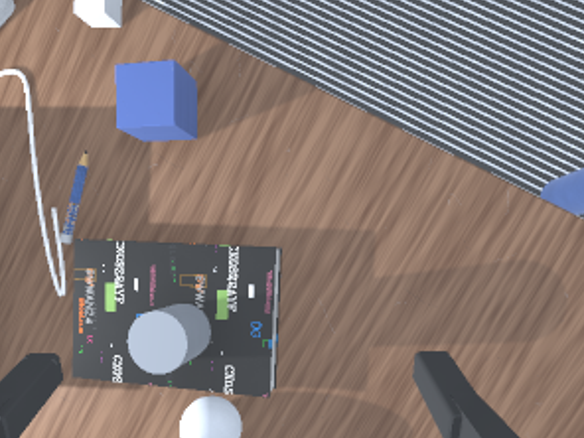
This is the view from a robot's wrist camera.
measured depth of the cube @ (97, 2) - 46 cm.
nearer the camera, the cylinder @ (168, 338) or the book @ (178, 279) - The cylinder.
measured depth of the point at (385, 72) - 122 cm.
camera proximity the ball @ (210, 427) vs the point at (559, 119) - The ball @ (210, 427).
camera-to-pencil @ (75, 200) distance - 48 cm.
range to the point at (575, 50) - 116 cm.
